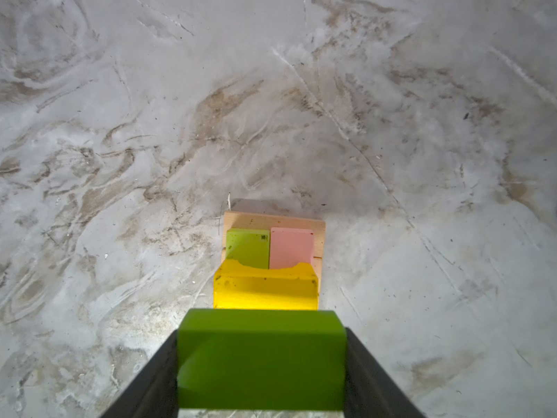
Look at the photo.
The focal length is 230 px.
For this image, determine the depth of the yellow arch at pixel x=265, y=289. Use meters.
The yellow arch at pixel x=265, y=289 sits about 0.128 m away.
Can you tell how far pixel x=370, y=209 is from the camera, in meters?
Estimated at 0.186 m.
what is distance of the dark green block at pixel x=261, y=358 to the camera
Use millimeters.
Maybe 80 mm.
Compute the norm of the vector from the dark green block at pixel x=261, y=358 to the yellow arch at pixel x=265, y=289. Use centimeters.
My estimate is 4.9 cm.
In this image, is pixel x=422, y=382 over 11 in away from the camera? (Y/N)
N
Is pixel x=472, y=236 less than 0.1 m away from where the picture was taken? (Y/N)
N
